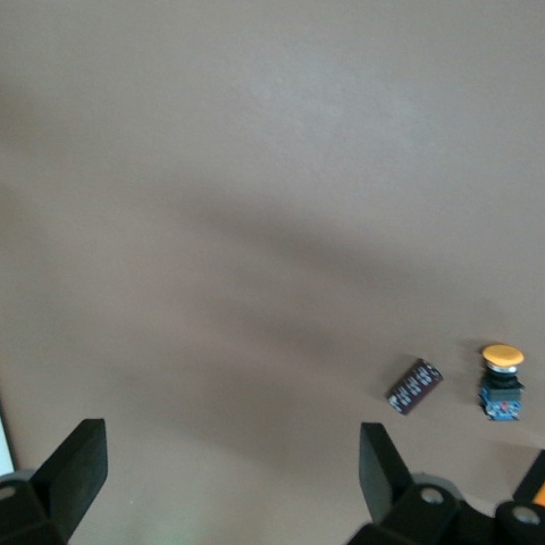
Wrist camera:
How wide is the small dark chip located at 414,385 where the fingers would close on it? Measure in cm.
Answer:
My estimate is 3.3 cm.
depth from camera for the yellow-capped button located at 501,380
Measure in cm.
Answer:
I'd estimate 47.4 cm.
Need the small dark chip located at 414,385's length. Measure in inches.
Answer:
Looks like 2.5 in.
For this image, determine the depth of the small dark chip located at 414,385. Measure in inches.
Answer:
It's 19.2 in away.
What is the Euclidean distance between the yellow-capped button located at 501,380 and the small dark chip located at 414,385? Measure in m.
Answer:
About 0.091 m.
